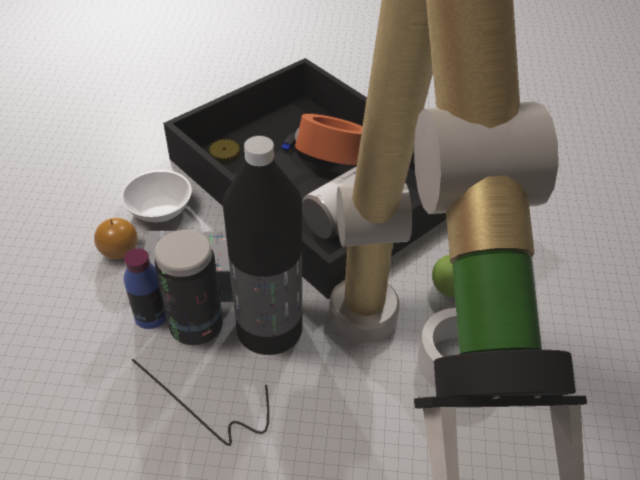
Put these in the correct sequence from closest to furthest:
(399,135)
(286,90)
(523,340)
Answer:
1. (523,340)
2. (399,135)
3. (286,90)

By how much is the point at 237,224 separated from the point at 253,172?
62 millimetres

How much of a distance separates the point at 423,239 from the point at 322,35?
0.606 meters

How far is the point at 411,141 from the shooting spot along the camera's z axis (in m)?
0.690

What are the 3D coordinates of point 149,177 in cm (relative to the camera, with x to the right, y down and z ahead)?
(-26.8, -9.8, 112.8)

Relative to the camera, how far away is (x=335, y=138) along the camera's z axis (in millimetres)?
1058

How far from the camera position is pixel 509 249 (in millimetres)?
448

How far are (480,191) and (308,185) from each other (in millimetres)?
716

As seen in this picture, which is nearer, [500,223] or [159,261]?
[500,223]

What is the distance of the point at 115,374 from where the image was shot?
908 millimetres

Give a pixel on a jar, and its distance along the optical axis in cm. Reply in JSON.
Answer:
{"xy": [189, 286], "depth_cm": 85.1}

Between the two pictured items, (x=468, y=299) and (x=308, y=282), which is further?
(x=308, y=282)

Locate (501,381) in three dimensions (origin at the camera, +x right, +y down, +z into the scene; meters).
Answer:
(0.104, 0.081, 0.410)

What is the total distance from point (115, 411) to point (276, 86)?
2.112 feet

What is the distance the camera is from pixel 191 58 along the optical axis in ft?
4.658

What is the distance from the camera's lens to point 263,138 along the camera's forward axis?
0.747 metres

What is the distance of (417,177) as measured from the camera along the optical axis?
514 millimetres

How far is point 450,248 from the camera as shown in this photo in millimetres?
468
